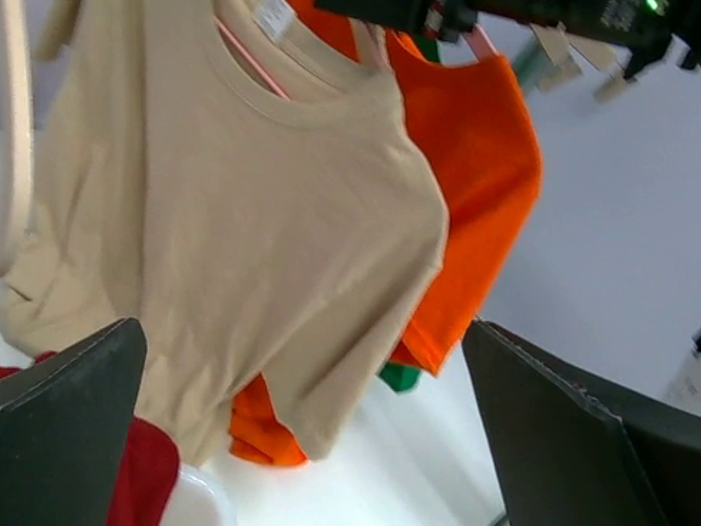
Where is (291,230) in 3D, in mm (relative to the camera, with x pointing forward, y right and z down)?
(443, -47, -26)

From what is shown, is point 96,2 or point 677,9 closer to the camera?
point 677,9

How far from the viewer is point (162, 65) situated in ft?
1.543

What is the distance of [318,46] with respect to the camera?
0.415 metres

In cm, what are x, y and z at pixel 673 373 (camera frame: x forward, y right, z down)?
(81.8, 45.5, 15.6)

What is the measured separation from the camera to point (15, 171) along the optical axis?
0.214m

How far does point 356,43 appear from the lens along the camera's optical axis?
1.436 ft

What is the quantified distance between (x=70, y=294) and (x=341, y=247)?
0.976ft

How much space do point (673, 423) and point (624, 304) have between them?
0.843 meters

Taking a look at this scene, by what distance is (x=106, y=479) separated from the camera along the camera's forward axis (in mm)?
117

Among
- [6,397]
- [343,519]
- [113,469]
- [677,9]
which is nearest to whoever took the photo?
[6,397]

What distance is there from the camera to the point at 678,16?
0.980 feet

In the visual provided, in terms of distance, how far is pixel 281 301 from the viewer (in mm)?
462

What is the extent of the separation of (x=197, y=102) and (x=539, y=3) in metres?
0.275

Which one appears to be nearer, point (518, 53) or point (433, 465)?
point (433, 465)

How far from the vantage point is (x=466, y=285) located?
47.4 cm

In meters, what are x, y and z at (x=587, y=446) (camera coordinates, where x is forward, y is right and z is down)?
(0.088, 0.036, 0.028)

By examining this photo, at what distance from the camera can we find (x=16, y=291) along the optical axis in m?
0.520

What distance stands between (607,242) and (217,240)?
0.613 m

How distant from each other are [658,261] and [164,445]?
709 mm

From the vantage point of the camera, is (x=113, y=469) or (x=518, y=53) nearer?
(x=113, y=469)

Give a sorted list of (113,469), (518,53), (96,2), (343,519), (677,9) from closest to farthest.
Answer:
(113,469), (677,9), (96,2), (343,519), (518,53)

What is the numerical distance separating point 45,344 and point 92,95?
9.41 inches
